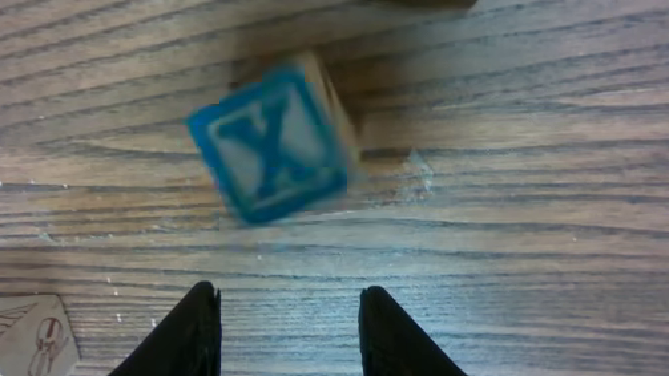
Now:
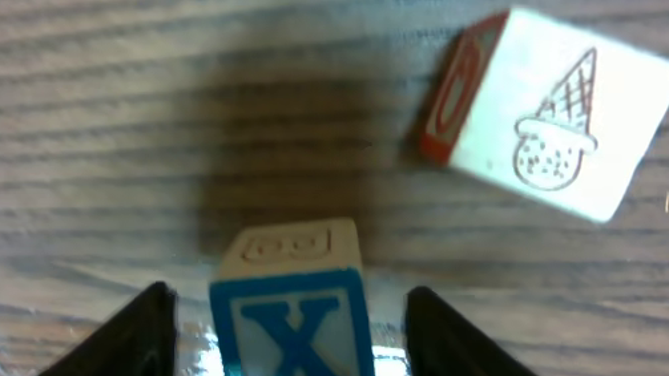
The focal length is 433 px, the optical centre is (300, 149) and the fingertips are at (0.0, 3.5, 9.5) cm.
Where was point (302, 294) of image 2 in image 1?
[261, 101]
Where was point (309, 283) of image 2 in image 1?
[263, 90]
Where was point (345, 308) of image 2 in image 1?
[302, 104]
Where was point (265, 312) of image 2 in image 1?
[239, 125]
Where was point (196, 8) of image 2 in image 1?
out of view
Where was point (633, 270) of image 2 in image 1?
[586, 63]
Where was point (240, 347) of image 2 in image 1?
[228, 166]
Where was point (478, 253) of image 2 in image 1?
[439, 71]
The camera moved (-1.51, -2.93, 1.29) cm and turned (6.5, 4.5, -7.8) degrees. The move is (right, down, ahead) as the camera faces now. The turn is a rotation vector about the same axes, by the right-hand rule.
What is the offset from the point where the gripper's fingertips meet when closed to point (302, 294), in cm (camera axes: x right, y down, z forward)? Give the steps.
Same point in image 1: (261, 101)
Lens distortion: small
Without the rotation = (261, 101) rotated by (-6.5, -4.5, 7.8) degrees = (230, 143)
Parallax in y = 143 - 294 = -151 px
Pixels from centre = 143 - 149 = -6 px
Depth = (focal length * move down - pixels from centre * move ahead) / parallax = (433 * (-2.93) - (-6) * 1.29) / (-151) = (-1268.69 - (-7.74)) / (-151) = -1260.95 / (-151) = 8.4 cm
Right of the camera = (x - centre x) * depth / focal length = (302 - 300) * 8.4 / 433 = 0.0 cm
Down from the camera = (y - centre y) * depth / focal length = (294 - 149) * 8.4 / 433 = 2.8 cm
From the fingertips = (right, down, depth) - fingertips = (0.0, 2.8, 8.4) - (0.0, 3.5, 9.5) = (0.0, -0.7, -1.1) cm
Between the fingers? maybe
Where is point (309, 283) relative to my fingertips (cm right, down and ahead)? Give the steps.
Same point in image 1: (263, 90)
Lens distortion: small
Without the rotation = (263, 90) rotated by (-6.5, -4.5, 7.8) degrees = (234, 132)
Parallax in y = 132 - 283 = -151 px
Pixels from centre = 132 - 149 = -17 px
Depth = (focal length * move down - pixels from centre * move ahead) / parallax = (433 * (-2.93) - (-17) * 1.29) / (-151) = (-1268.69 - (-21.93)) / (-151) = -1246.76 / (-151) = 8.3 cm
Right of the camera = (x - centre x) * depth / focal length = (309 - 300) * 8.3 / 433 = 0.2 cm
Down from the camera = (y - centre y) * depth / focal length = (283 - 149) * 8.3 / 433 = 2.6 cm
From the fingertips = (right, down, depth) - fingertips = (0.2, 2.6, 8.3) - (0.0, 3.5, 9.5) = (0.2, -0.9, -1.2) cm
Between the fingers? maybe
